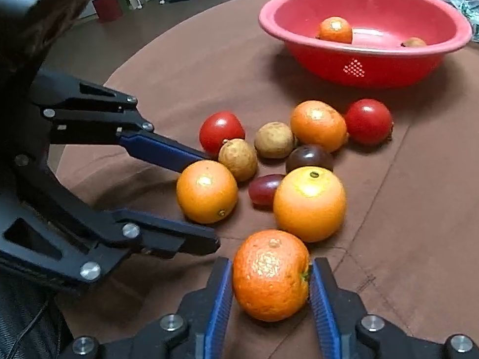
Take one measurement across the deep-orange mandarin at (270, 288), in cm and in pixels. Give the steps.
Real size: about 3.9 cm
Edges: (269, 322), (272, 229)
Size in the image = sqrt((272 - 269)^2 + (322 - 229)^2) = 93 px
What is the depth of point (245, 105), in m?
0.25
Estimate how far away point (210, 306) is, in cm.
9.0
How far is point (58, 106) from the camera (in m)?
0.13
